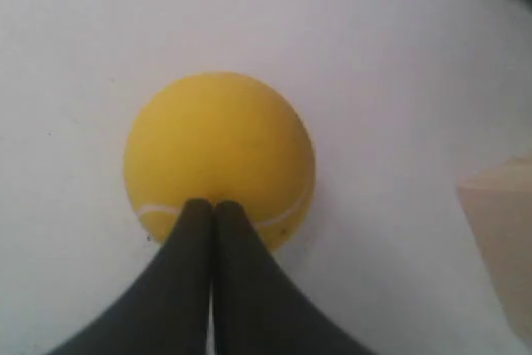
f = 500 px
teleop check: sideways distance from claw to the pale wooden cube at x=504, y=229?
=> 10.3 cm to the right.
From the tips of the fingers, how far forward along the approach axis is the pale wooden cube at x=504, y=229?
=> 4.9 cm.
